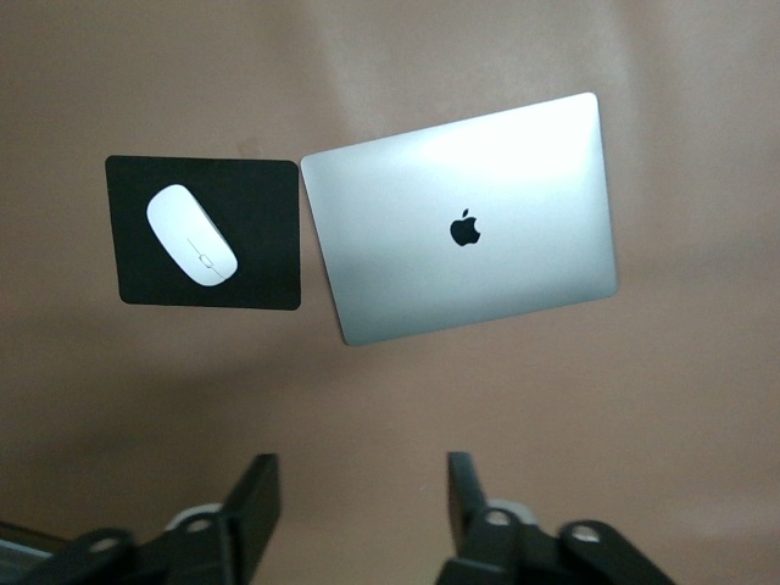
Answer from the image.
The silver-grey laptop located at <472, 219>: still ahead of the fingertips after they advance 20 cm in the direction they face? Yes
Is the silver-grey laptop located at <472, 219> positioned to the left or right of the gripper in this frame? The answer is right.
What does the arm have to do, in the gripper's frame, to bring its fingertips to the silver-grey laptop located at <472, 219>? Move the gripper 9.2 cm right, 11.4 cm up and 34.2 cm forward.
